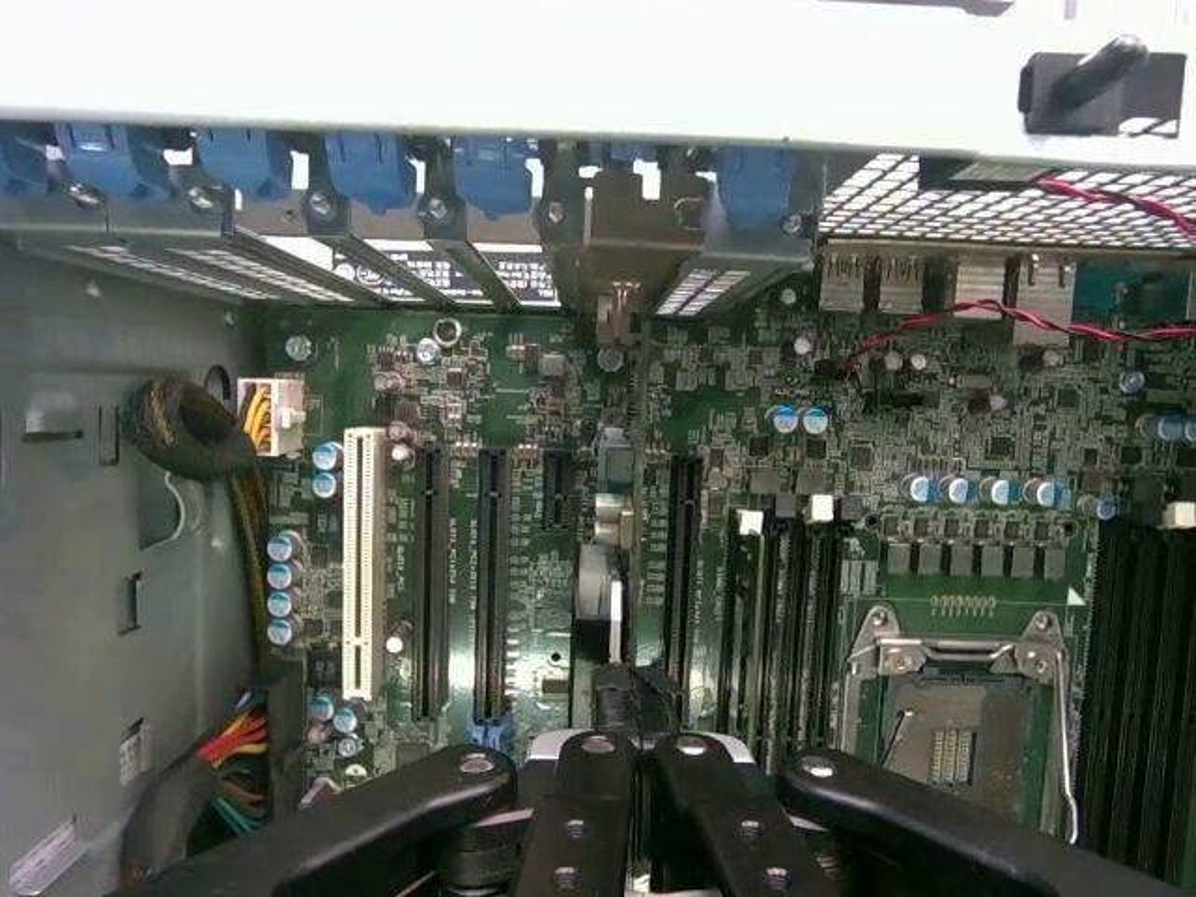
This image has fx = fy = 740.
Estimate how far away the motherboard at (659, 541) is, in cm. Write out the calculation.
Real size ≈ 27.4 cm
Edges: (271, 514), (1095, 572)
Apparent size = sqrt((1095 - 271)^2 + (572 - 514)^2) = 826 px
Depth = focal length * real size / apparent size = 740 * 27.4 / 826 = 24.5 cm
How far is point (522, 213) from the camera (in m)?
0.12
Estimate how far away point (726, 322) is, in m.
0.24
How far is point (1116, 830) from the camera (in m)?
0.25
